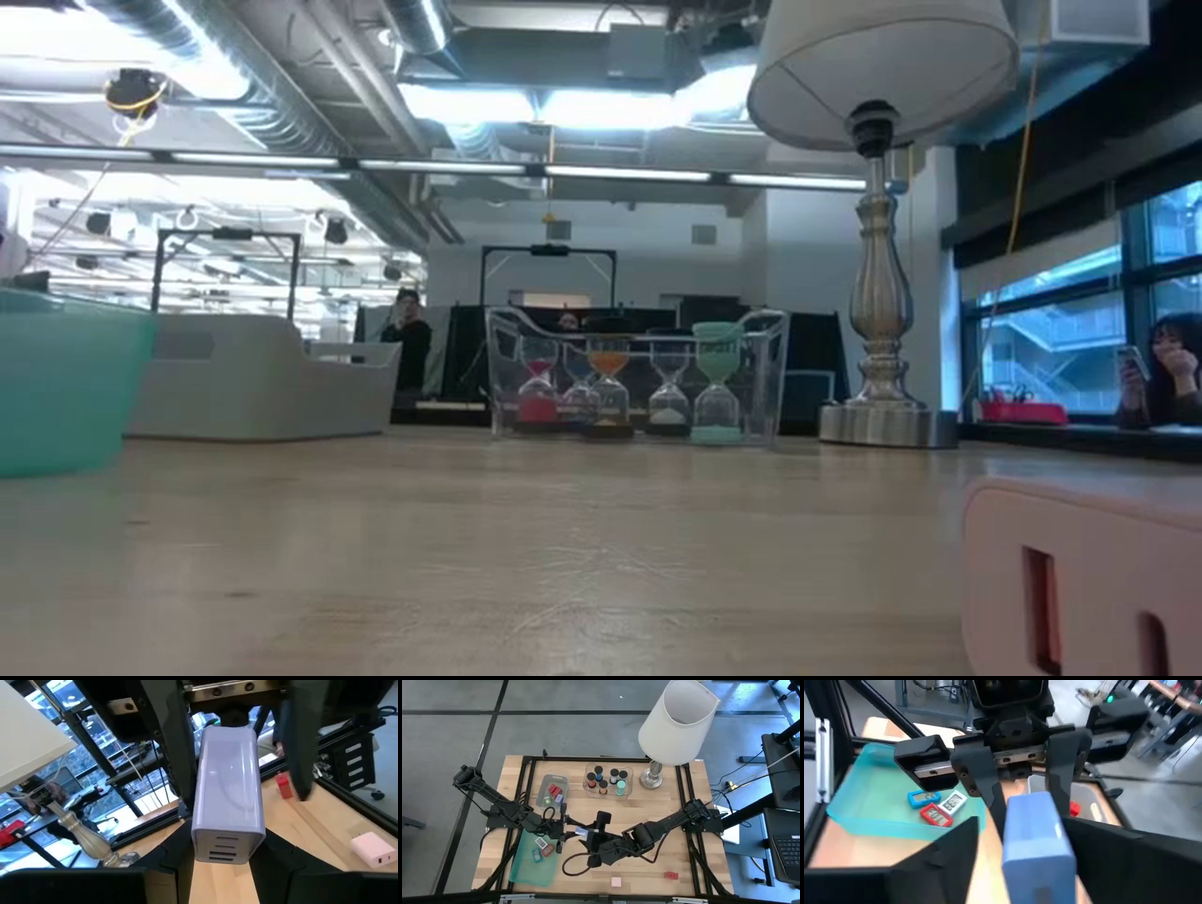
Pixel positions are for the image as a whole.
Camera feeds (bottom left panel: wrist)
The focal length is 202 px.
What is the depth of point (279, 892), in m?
0.067
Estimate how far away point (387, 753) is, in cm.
157.8
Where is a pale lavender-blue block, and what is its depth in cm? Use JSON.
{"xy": [227, 786], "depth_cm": 8.2}
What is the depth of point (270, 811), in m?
0.532
